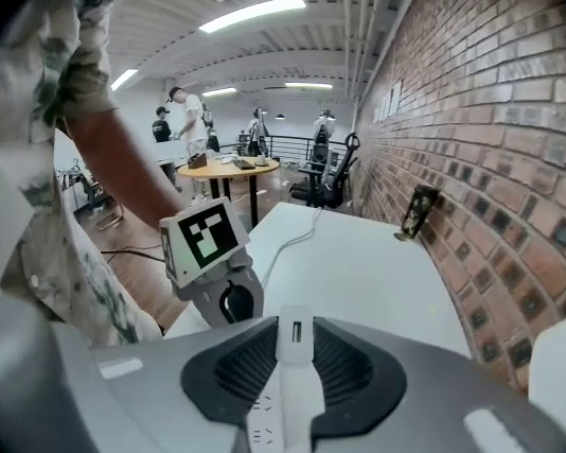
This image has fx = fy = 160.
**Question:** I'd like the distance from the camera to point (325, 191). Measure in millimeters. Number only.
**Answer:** 1651

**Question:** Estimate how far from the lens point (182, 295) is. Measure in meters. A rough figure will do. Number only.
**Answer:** 0.15

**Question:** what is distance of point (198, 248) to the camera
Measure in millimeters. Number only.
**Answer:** 143

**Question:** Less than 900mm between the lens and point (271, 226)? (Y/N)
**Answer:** Y.

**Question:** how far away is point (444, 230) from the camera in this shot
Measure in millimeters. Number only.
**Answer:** 344

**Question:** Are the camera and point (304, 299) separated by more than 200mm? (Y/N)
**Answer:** Y.

